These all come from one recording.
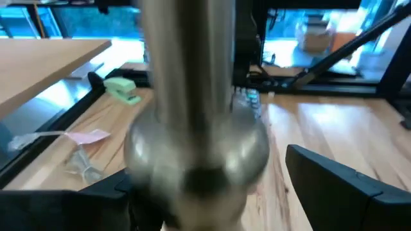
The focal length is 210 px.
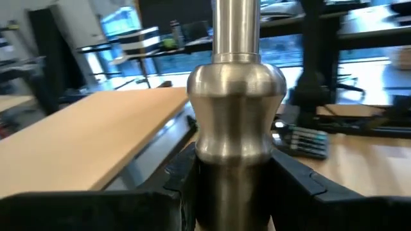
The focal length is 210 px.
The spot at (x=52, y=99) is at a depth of 167.1 cm.
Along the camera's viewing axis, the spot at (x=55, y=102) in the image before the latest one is 51.1 cm out.
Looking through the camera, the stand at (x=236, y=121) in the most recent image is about 7.6 cm away.
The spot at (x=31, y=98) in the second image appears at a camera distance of 158.3 cm.
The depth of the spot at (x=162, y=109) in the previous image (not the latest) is 5.8 cm.
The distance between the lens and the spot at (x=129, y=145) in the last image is 64.0 cm.
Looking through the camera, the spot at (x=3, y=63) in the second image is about 205.3 cm away.
